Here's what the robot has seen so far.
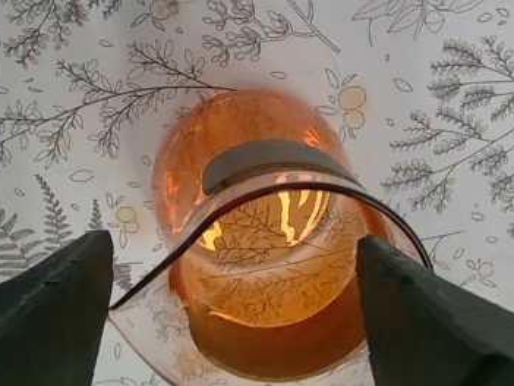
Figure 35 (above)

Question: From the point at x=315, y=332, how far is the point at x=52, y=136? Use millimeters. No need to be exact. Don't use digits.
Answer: one hundred forty-six millimetres

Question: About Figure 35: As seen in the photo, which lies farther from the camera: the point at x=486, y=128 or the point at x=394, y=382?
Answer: the point at x=486, y=128

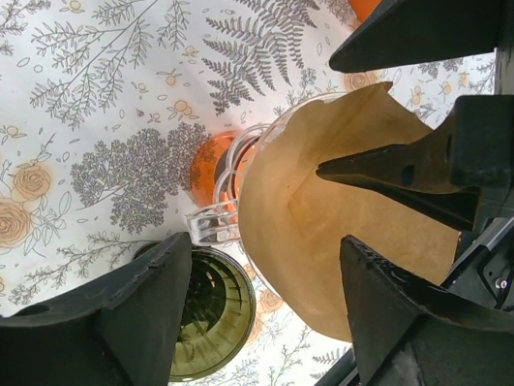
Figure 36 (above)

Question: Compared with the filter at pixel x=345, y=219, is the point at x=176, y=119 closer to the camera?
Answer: no

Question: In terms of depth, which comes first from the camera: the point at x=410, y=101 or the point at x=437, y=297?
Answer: the point at x=437, y=297

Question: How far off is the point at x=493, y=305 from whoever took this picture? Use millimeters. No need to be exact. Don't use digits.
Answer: four hundred ninety-one millimetres

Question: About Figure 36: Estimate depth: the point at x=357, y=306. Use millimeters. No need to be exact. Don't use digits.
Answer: one hundred nineteen millimetres

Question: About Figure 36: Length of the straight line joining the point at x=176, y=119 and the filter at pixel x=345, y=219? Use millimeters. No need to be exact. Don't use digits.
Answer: two hundred fourteen millimetres

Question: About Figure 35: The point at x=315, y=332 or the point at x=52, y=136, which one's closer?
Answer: the point at x=315, y=332

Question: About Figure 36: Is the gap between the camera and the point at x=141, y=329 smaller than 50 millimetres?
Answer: no

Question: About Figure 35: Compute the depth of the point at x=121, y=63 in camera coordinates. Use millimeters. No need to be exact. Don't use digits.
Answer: two hundred forty-six millimetres

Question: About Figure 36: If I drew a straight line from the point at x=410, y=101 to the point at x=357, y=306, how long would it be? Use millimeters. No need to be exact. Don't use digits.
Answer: three hundred seventy-three millimetres

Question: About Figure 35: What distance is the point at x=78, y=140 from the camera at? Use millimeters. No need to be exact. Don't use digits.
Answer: two hundred fifty-four millimetres

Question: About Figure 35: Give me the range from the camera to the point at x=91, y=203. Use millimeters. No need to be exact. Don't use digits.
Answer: two hundred sixty-two millimetres

